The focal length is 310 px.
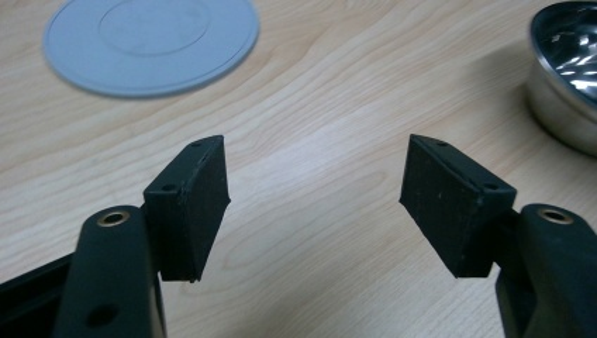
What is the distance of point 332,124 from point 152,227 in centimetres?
14.5

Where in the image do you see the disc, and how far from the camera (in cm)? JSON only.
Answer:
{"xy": [151, 42], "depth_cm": 22.8}

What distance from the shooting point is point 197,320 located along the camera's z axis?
0.445ft

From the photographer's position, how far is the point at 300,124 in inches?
7.85

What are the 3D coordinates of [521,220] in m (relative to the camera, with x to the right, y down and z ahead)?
(0.052, 0.012, 0.071)

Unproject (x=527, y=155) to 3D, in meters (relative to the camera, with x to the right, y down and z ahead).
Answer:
(0.149, -0.009, 0.198)

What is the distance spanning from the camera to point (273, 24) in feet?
0.838

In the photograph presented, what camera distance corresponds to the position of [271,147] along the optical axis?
0.618 ft

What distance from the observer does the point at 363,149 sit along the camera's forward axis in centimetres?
19.2

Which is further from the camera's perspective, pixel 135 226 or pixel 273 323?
pixel 273 323

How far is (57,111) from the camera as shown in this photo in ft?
0.634

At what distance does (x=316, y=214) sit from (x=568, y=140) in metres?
0.174

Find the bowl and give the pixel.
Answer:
[562,69]

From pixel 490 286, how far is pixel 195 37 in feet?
0.826

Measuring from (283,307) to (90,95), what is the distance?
0.184 meters

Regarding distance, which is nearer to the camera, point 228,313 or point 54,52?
point 228,313

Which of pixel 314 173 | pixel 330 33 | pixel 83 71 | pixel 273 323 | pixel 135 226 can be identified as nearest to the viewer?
pixel 135 226

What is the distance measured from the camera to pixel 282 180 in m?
0.176

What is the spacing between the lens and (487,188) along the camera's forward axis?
0.076m
